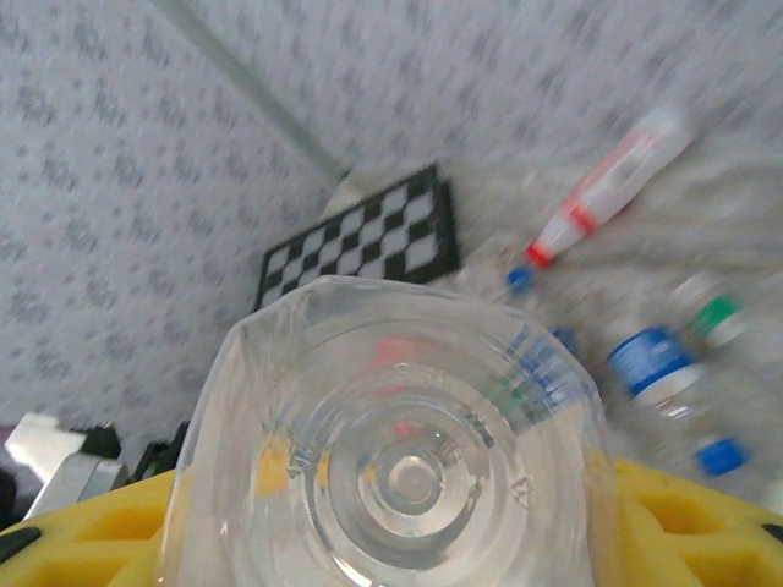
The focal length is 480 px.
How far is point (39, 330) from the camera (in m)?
0.645
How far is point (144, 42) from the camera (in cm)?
69.1
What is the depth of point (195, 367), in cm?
81.2
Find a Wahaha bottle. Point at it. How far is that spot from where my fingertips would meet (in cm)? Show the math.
Where the fingertips would meet: at (398, 474), depth ≈ 9.3 cm
Wahaha bottle: at (662, 135), depth ≈ 48.7 cm
Ahead = object depth - fingertip depth = 48.7 - 9.3 = 39.4 cm
Right of the fingertips ≈ 27.6 cm
Down from the fingertips ≈ -19.9 cm
Total distance = √(ahead² + right² + down²) = √(39.4² + 27.6² + (-19.9)²) = 52.1 cm
